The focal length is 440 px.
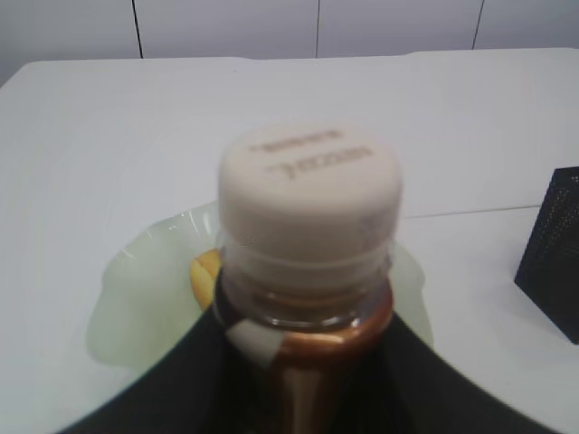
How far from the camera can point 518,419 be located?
0.211 ft

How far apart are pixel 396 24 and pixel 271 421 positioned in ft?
3.543

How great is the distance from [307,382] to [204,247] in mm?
276

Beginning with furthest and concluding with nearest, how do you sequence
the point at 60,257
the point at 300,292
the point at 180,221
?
the point at 60,257 → the point at 180,221 → the point at 300,292

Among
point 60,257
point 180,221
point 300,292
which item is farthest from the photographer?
point 60,257

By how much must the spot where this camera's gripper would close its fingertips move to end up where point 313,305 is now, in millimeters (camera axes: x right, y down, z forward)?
(2, -14, -44)

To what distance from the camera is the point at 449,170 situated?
0.529 meters

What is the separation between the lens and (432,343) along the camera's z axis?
313 millimetres

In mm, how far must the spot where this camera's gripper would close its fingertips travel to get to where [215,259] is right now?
193

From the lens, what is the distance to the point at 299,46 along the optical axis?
101.6cm

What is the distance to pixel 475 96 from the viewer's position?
0.750 meters

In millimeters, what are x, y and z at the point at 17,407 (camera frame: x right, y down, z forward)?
(-165, 124, 271)

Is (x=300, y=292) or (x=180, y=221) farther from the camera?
(x=180, y=221)

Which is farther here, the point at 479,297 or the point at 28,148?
the point at 28,148

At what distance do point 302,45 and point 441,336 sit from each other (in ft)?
2.739

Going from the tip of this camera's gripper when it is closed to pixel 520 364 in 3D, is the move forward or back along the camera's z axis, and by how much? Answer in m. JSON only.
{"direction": "forward", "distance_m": 0.180}

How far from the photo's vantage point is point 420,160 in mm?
550

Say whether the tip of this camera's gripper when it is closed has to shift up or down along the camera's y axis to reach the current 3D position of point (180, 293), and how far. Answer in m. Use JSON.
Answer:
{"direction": "down", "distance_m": 0.034}

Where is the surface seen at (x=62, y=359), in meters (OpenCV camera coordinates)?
(-0.153, 0.105, 0.301)

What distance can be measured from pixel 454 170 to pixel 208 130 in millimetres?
326

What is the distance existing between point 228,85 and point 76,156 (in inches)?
12.50

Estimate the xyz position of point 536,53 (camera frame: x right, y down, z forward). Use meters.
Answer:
(0.542, -0.328, 0.987)

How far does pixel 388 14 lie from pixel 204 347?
3.502ft

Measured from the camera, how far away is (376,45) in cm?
105.2

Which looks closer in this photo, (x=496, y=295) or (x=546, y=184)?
(x=496, y=295)

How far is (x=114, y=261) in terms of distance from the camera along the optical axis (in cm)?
30.0

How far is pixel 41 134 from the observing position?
59.8 cm
